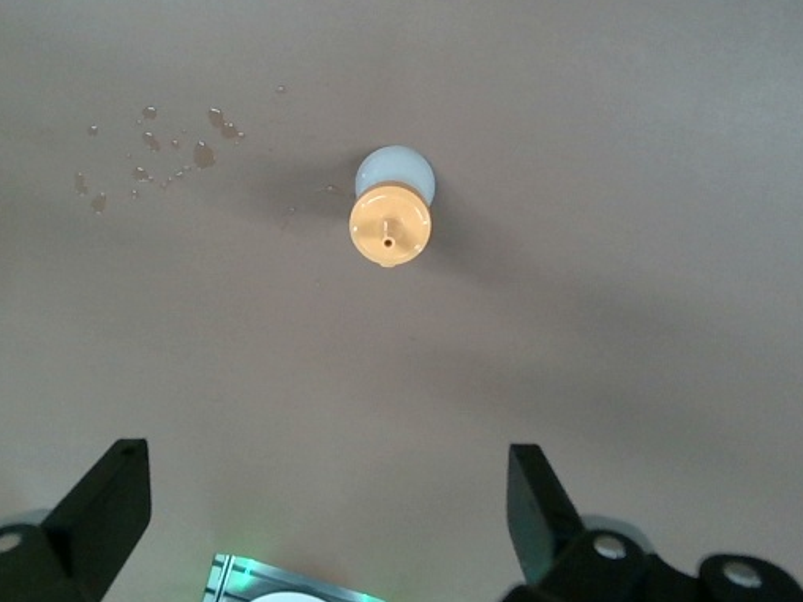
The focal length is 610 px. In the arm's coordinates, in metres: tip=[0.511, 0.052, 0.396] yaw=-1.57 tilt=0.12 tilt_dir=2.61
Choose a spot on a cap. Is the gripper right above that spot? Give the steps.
Cap: at (388, 229)
Going straight down, the gripper lands at: (376, 245)
Offset right in the image ~ 0.008 m
Offset up in the image ~ 0.010 m
Image right, in the arm's axes = (cos(yaw), sin(yaw)) = (cos(-1.57), sin(-1.57)) = (0.001, -1.000)
Image up, in the arm's axes = (-sin(yaw), cos(yaw)) = (1.000, 0.001)
Move = offset right * image right + offset up * image up = 0.008 * (0.001, -1.000) + 0.010 * (1.000, 0.001) = (0.010, -0.008) m
Goal = tip + move = (0.511, 0.052) + (0.010, -0.008) = (0.521, 0.044) m
Distance to move = sqrt(0.010**2 + (-0.008)**2) = 0.013 m
Lined up (within 0.02 m)? 0.013 < 0.02, so yes
